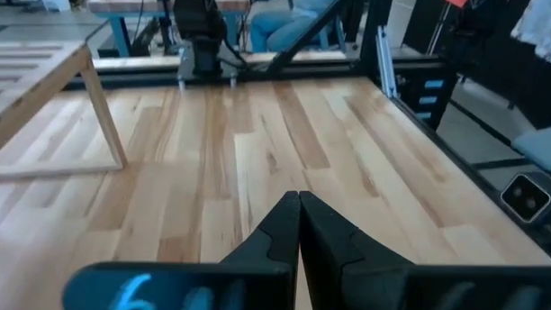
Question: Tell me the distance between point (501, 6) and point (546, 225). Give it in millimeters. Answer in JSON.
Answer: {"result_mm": 575}

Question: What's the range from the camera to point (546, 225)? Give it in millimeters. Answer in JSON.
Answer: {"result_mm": 311}

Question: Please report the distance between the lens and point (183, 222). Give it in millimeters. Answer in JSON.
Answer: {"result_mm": 332}

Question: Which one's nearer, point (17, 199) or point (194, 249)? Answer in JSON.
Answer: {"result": "point (194, 249)"}

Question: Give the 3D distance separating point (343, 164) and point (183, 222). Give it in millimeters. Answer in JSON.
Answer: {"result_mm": 231}

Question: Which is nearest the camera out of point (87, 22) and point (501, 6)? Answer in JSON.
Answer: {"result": "point (501, 6)"}

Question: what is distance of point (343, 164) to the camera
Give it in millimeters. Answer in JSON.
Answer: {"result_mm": 421}

